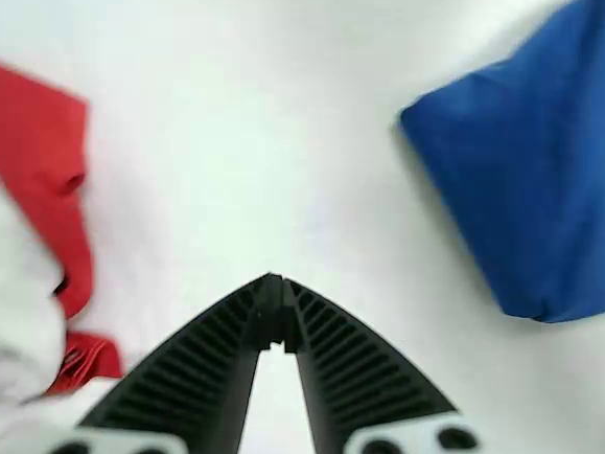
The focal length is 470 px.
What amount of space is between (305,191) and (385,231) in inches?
2.02

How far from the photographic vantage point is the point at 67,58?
289 mm

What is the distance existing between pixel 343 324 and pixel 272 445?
206 mm

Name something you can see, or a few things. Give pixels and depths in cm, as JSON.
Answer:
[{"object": "red shirt", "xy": [42, 168], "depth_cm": 25.6}, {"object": "blue shirt", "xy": [536, 179], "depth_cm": 24.0}, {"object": "white shirt", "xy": [8, 316], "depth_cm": 24.4}]

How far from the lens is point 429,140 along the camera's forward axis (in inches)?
9.97

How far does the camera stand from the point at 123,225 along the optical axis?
0.946 feet

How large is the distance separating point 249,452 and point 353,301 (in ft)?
0.36

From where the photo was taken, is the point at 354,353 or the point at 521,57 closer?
the point at 354,353

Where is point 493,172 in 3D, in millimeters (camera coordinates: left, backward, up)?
(-99, -244, 28)

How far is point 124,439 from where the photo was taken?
74 mm

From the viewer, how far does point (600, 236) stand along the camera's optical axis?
9.31 inches

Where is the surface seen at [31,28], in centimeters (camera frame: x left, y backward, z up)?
(16.7, -29.1, 12.2)

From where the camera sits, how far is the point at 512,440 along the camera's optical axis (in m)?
0.27

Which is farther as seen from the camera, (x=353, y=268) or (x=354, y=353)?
(x=353, y=268)

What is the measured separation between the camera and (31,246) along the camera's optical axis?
256 mm

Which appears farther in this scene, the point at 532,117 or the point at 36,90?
the point at 36,90

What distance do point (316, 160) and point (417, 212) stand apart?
65 mm

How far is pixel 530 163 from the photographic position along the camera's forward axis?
0.24 meters
